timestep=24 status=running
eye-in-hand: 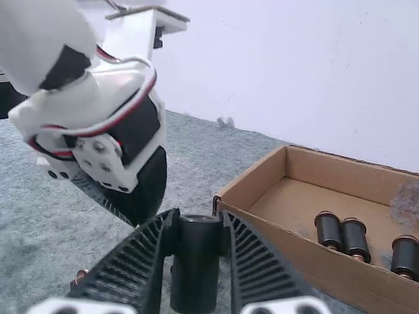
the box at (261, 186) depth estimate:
31.9 cm
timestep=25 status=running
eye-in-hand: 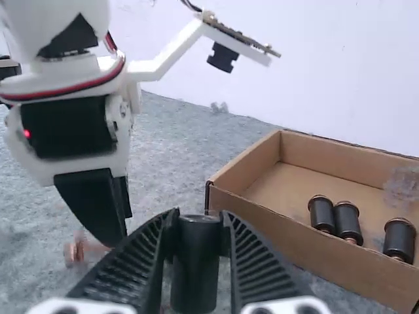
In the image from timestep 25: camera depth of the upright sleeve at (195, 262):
12.1 cm
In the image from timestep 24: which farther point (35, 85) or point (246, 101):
point (246, 101)
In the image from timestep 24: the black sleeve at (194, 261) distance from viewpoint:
12.1 cm
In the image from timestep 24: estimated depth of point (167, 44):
60.5 cm
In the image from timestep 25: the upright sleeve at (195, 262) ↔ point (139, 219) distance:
15.8 cm
